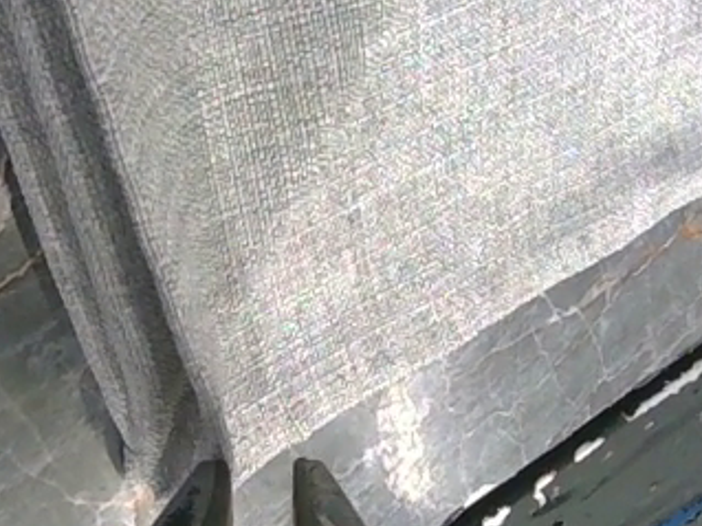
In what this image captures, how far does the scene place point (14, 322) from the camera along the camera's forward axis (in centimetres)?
13.8

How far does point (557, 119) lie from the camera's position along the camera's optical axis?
197 mm

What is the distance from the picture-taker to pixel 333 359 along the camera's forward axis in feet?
0.585

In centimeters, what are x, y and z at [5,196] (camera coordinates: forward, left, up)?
(13.1, 4.8, 0.9)

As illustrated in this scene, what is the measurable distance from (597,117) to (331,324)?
0.074 metres

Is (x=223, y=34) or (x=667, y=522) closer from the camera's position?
(x=223, y=34)

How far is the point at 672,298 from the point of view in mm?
254

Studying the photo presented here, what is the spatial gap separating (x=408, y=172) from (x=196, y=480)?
0.241 feet

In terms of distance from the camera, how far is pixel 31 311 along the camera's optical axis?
140 millimetres

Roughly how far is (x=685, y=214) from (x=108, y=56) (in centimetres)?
16.1

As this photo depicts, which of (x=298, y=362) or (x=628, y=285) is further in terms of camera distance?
(x=628, y=285)

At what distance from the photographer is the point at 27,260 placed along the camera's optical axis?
13.6cm

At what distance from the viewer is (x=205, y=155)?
0.484ft

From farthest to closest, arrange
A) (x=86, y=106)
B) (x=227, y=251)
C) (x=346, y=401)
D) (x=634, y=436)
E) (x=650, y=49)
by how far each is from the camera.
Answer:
1. (x=634, y=436)
2. (x=650, y=49)
3. (x=346, y=401)
4. (x=227, y=251)
5. (x=86, y=106)

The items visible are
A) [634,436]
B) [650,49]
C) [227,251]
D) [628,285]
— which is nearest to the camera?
[227,251]

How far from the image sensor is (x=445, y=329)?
19.4 cm

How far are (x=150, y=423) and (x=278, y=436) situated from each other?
26 millimetres

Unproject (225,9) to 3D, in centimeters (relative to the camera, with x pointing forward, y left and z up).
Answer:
(14.2, 1.9, 3.6)

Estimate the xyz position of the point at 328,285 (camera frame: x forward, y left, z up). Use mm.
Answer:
(173, 4, -4)

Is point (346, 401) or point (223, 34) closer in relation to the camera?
point (223, 34)

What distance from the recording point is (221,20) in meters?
0.142

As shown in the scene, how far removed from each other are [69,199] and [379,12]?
59 millimetres

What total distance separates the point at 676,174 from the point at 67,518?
15.4 centimetres
